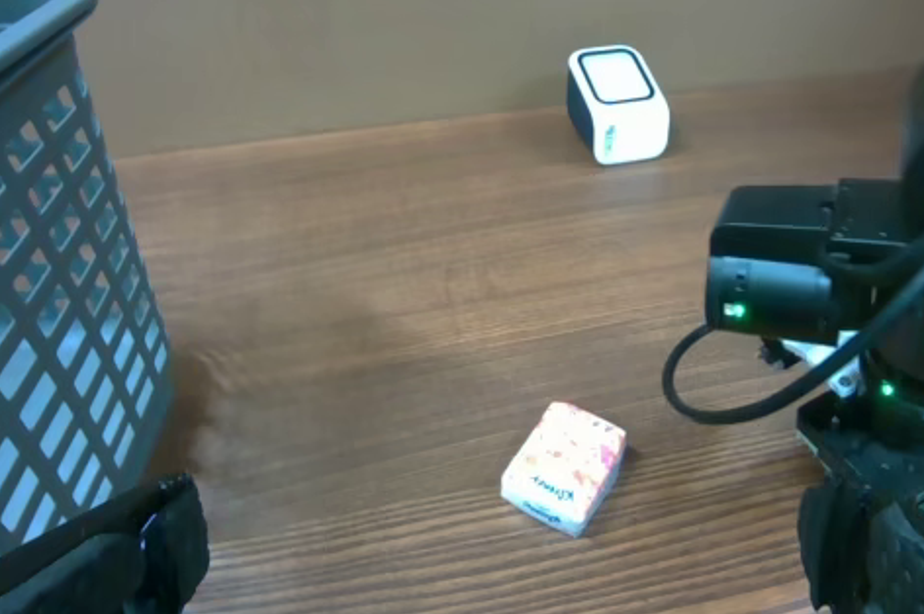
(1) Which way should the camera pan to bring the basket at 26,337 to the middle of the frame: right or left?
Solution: left
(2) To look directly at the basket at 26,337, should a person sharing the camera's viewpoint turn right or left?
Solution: left
